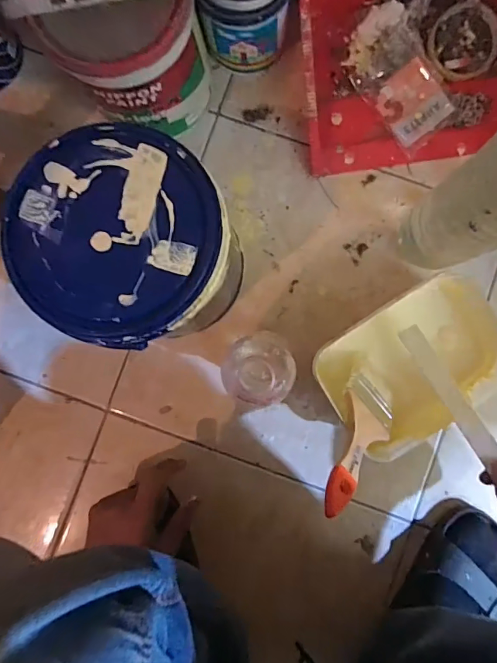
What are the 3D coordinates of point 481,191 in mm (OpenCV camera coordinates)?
(185, -111, 335)

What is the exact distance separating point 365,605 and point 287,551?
0.116 metres

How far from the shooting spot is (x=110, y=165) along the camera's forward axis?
1.206 ft

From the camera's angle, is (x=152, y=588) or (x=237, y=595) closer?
(x=152, y=588)

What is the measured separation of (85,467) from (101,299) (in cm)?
30.0

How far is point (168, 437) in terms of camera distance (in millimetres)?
568

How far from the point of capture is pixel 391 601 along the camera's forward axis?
1.789 ft

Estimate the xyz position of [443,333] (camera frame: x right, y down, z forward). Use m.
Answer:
(0.235, 0.002, 0.522)

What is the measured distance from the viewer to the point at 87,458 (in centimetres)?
58.6

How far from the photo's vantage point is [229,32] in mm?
472

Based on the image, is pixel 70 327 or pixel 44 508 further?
pixel 44 508

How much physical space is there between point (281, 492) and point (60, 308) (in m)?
0.340

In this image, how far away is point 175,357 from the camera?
564 mm

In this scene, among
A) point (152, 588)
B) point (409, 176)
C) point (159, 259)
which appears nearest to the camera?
point (152, 588)

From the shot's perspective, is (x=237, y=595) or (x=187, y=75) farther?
(x=237, y=595)

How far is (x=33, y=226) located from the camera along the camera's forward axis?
37.2 cm

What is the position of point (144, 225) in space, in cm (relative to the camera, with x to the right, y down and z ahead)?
(-8.3, -8.7, 36.4)

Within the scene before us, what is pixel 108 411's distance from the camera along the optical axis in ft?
1.890

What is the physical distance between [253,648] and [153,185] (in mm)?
517

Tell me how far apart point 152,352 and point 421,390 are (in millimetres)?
328

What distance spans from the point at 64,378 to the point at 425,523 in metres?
0.479

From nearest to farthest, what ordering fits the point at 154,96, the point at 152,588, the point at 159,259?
1. the point at 152,588
2. the point at 159,259
3. the point at 154,96

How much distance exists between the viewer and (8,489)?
1.922 feet
